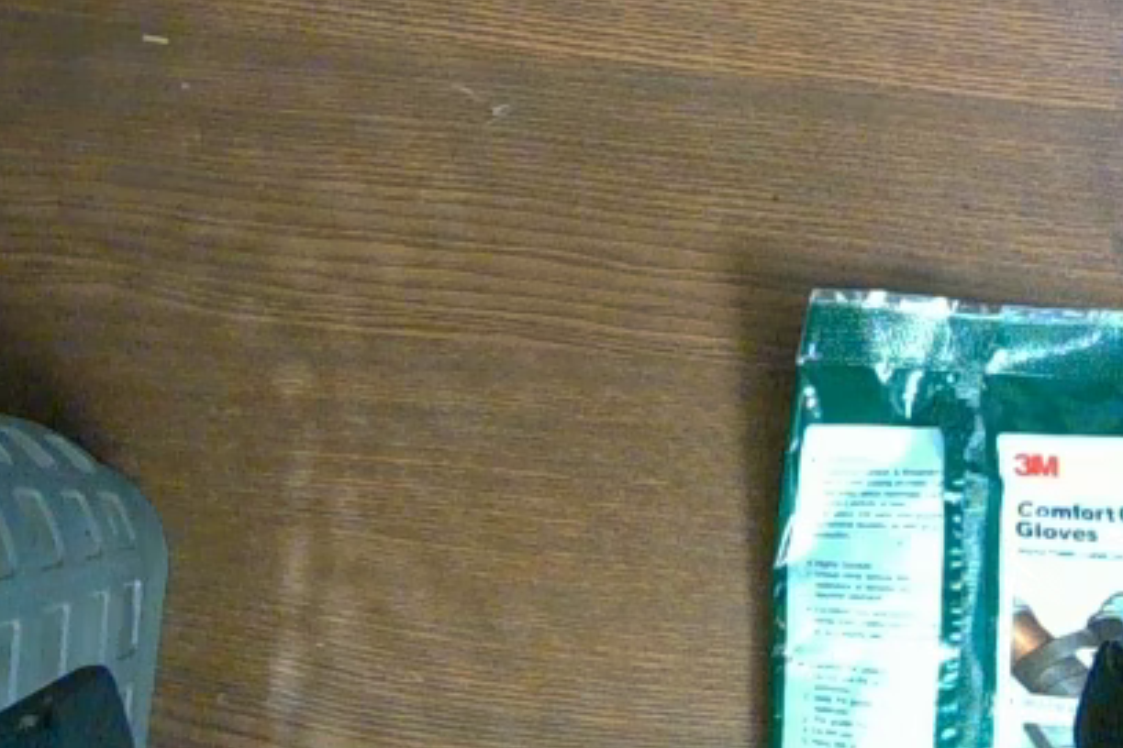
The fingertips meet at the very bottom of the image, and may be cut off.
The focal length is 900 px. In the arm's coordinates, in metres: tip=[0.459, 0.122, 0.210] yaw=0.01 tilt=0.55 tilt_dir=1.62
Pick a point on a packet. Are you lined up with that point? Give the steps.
Packet: at (981, 435)
Spot straight below the gripper: (592, 549)
Offset right in the image ≈ 0.130 m
Offset up in the image ≈ 0.040 m
Image right, in the arm's axes = (cos(yaw), sin(yaw)) = (cos(0.01), sin(0.01)) = (1.000, 0.010)
Image up, in the arm's axes = (-sin(yaw), cos(yaw)) = (-0.010, 1.000)
Move = offset right · image right + offset up · image up = 0.130 · (1.000, 0.010) + 0.040 · (-0.010, 1.000) = (0.130, 0.041) m
Target = tip + move = (0.459, 0.122) + (0.130, 0.041) = (0.589, 0.163) m
Length of the move = √(0.130² + 0.041²) = 0.136 m
Lined up (within 0.02 m)? 0.136 ≥ 0.02, so no
